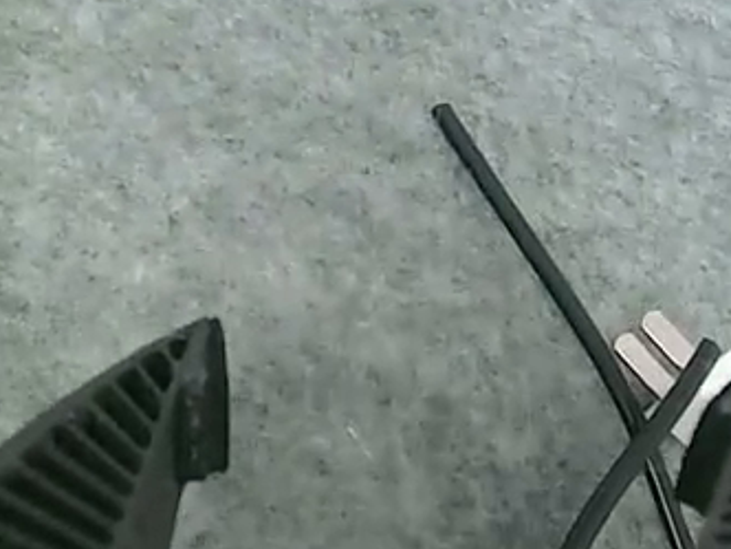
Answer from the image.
Comparing how far the two-prong plug at column 666, row 356 and the surface at column 3, row 497 are from the camera, the nearer is the surface at column 3, row 497.
Looking through the camera, the surface at column 60, row 532 is about 0.092m away.
The camera sees the surface at column 485, row 115 at a depth of 0.248m.
Of the surface at column 540, row 38 and the surface at column 386, row 342, nearest the camera position is the surface at column 386, row 342.
